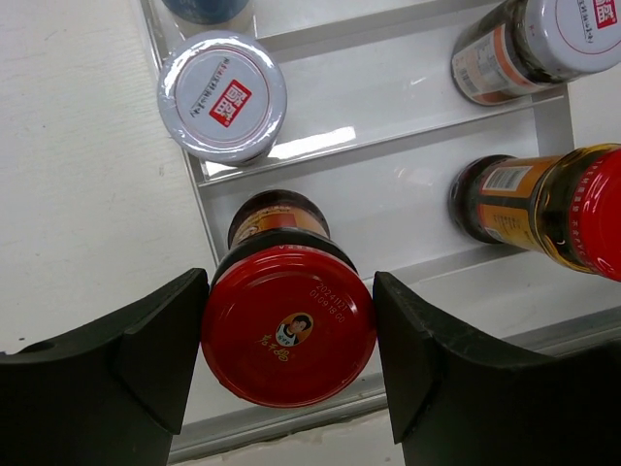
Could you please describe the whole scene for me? Seen from above, several sealed glass jars with red or pale grey lids stand on a white stepped tray, which rests on a light-coloured surface. Two black gripper fingers reach in from the bottom of the view, on either side of a red-lidded jar.
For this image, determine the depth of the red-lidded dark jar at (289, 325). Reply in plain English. Measured from the camera, the red-lidded dark jar at (289, 325) is 12.9 centimetres away.
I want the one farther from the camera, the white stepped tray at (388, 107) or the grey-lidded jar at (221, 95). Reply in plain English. Between the grey-lidded jar at (221, 95) and the white stepped tray at (388, 107), the one that lies farther from the camera is the white stepped tray.
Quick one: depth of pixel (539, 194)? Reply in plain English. Measured from the camera, pixel (539, 194) is 20.0 centimetres away.
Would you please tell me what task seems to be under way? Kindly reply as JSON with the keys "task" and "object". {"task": "picking up or placing a jar on a stepped tray", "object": "red-lidded jar"}
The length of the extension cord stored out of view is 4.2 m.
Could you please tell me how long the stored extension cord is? 4.2 m
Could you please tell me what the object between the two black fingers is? A red-lidded glass jar
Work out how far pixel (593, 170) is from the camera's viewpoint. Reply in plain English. From where the picture was taken, pixel (593, 170) is about 17.1 centimetres away.
